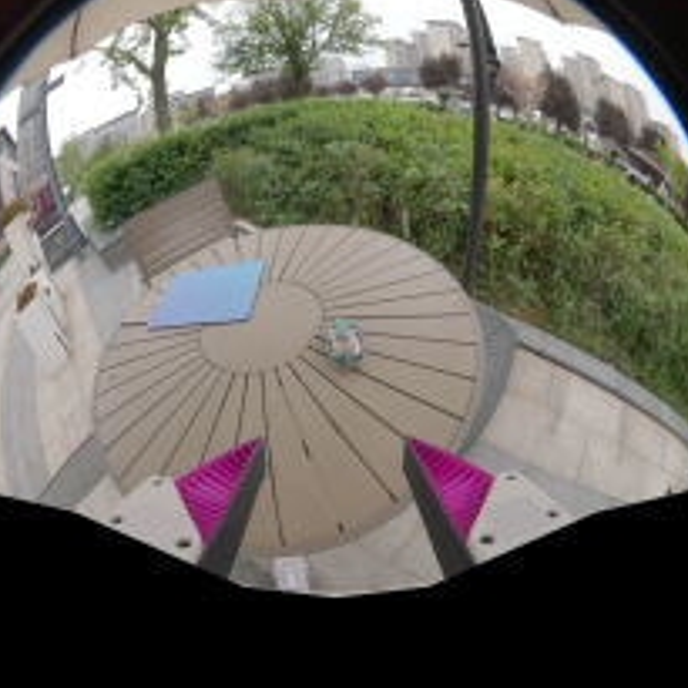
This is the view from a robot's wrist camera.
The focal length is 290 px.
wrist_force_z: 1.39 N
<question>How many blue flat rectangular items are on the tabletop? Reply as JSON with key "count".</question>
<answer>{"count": 1}</answer>
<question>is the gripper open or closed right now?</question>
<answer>Open, jaws apart</answer>
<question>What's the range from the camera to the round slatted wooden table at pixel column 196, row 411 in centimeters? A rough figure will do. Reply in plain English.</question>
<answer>In this image, the depth of the round slatted wooden table at pixel column 196, row 411 is roughly 40 cm.</answer>
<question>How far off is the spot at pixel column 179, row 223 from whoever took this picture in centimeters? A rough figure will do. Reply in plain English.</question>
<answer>The depth of the spot at pixel column 179, row 223 is 103 cm.</answer>
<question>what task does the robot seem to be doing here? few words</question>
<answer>Probably picking up a tabletop item</answer>
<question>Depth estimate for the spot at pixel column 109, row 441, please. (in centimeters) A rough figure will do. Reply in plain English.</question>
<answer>From the look of it, the spot at pixel column 109, row 441 is 35 cm from the camera.</answer>
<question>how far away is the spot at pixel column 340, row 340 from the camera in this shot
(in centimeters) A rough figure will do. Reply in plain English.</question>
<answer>In camera coordinates, the spot at pixel column 340, row 340 has a depth of 43 cm.</answer>
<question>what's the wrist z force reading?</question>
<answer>The wrist z force reads 1.39 N.</answer>
